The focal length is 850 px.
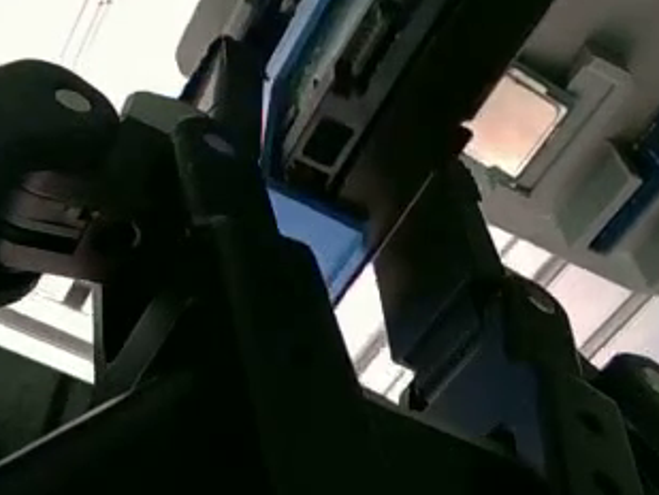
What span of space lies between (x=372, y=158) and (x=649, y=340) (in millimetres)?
268

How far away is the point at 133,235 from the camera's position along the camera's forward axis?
0.107 m

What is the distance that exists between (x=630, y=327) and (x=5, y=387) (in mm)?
1300

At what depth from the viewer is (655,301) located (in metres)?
0.354

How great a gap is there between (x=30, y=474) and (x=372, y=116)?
8.1cm

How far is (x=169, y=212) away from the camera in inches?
4.17

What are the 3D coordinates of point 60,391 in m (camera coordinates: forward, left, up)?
(1.382, 0.442, -0.236)

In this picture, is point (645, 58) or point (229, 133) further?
point (645, 58)

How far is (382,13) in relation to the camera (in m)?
0.125

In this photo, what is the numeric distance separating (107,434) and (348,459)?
21mm

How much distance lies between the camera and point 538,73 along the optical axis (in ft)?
0.930

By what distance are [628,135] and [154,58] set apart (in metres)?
0.167

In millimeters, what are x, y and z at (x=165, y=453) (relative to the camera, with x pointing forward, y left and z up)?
(74, 14, -18)

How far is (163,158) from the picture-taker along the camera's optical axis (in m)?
0.110

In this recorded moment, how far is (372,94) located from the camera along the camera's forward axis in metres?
0.130

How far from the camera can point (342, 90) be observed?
0.422 ft

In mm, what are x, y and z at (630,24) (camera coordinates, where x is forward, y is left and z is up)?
(276, -97, 72)

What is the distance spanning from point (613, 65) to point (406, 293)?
172 mm

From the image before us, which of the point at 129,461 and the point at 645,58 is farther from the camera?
the point at 645,58

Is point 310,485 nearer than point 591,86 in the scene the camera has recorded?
Yes

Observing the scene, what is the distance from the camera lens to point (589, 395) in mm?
102

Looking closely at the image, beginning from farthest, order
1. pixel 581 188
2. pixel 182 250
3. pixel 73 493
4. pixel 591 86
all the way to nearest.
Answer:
pixel 581 188 → pixel 591 86 → pixel 182 250 → pixel 73 493

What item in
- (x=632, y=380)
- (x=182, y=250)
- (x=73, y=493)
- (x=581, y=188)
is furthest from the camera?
(x=581, y=188)
